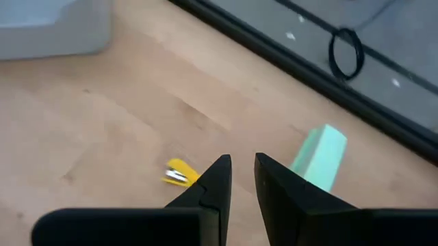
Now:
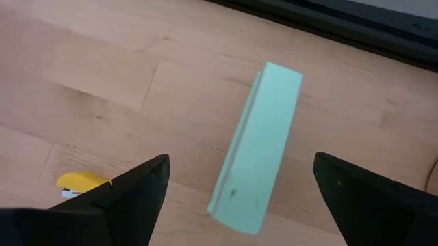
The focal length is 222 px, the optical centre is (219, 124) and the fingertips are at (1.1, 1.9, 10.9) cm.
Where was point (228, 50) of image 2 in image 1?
[294, 108]
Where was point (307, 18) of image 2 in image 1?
[350, 102]
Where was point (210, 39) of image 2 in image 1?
[283, 98]
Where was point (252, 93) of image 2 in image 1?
[310, 141]
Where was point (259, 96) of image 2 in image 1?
[320, 143]
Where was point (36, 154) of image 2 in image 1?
[149, 140]
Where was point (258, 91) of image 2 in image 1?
[320, 140]
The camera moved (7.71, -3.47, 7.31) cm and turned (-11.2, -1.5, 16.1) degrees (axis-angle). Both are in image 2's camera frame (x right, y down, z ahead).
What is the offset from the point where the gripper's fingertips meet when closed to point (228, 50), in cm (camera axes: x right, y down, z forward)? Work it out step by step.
Same point in image 1: (294, 108)
Lens distortion: small
With the camera's turn undone = (294, 108) rotated by (11.2, 1.5, -16.1) degrees = (290, 41)
Disparity in x = 290 - 228 = 62 px
Pixels from centre = 290 - 219 = 71 px
Depth = (focal length * move right - pixels from centre * move ahead) / disparity = (222 * 7.71 - 71 * 7.31) / 62 = (1711.62 - 519.01) / 62 = 1192.61 / 62 = 19.2 cm
Right of the camera = (x - centre x) * depth / focal length = (228 - 219) * 19.2 / 222 = 0.8 cm
Down from the camera = (y - centre y) * depth / focal length = (50 - 124) * 19.2 / 222 = -6.4 cm
From the fingertips = (right, down, depth) - fingertips = (0.8, -6.4, 19.2) - (1.1, 1.9, 10.9) = (-0.3, -8.3, 8.3) cm
If I closed now, would that point be between the fingertips? no
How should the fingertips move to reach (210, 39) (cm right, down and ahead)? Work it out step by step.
Same point in image 1: (283, 98)
Lens distortion: small
With the camera's turn undone = (283, 98) rotated by (11.2, 1.5, -16.1) degrees = (276, 34)
Disparity in x = 276 - 210 = 66 px
Pixels from centre = 276 - 219 = 57 px
Depth = (focal length * move right - pixels from centre * move ahead) / disparity = (222 * 7.71 - 57 * 7.31) / 66 = (1711.62 - 416.67) / 66 = 1294.95 / 66 = 19.6 cm
Right of the camera = (x - centre x) * depth / focal length = (210 - 219) * 19.6 / 222 = -0.8 cm
Down from the camera = (y - centre y) * depth / focal length = (39 - 124) * 19.6 / 222 = -7.5 cm
From the fingertips = (right, down, depth) - fingertips = (-0.8, -7.5, 19.6) - (1.1, 1.9, 10.9) = (-1.9, -9.4, 8.7) cm
If I closed now, would that point be between the fingertips? no
